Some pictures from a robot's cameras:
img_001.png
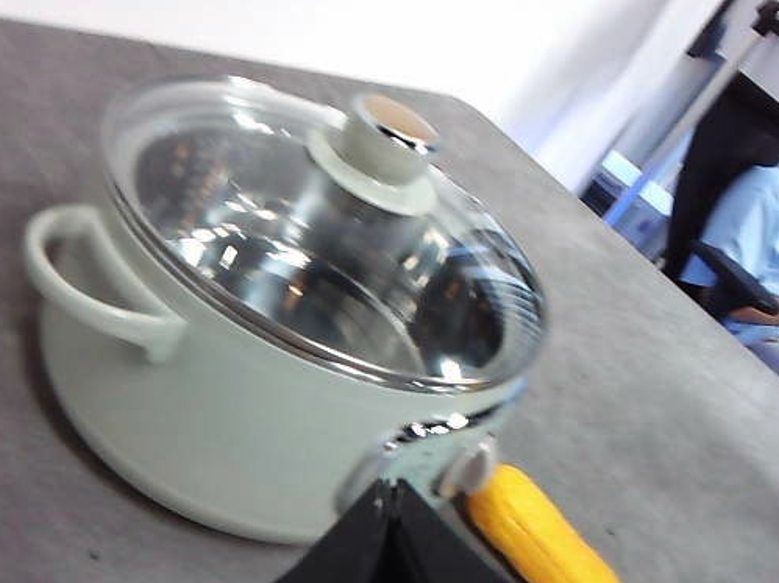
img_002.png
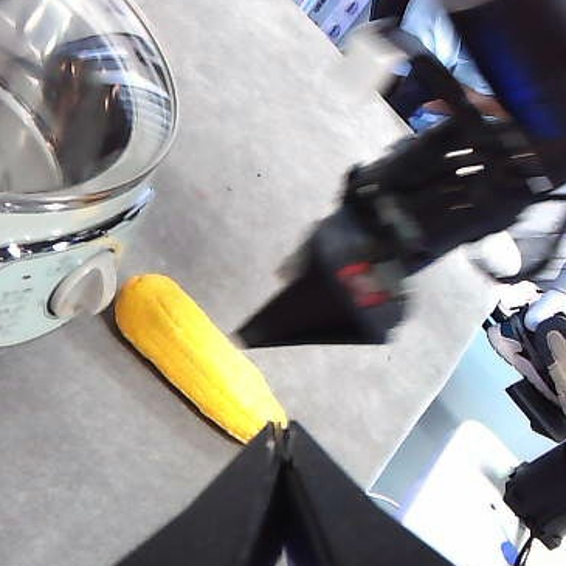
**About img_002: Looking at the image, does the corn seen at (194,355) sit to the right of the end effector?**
no

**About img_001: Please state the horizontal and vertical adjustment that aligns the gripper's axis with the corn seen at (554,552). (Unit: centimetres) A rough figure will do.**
Jog 10 centimetres to the right and 18 centimetres down.

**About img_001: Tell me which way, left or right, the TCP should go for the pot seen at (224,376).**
Left, as far as I can tell.

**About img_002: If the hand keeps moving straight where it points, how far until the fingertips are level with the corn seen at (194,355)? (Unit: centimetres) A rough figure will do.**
Approximately 28 centimetres.

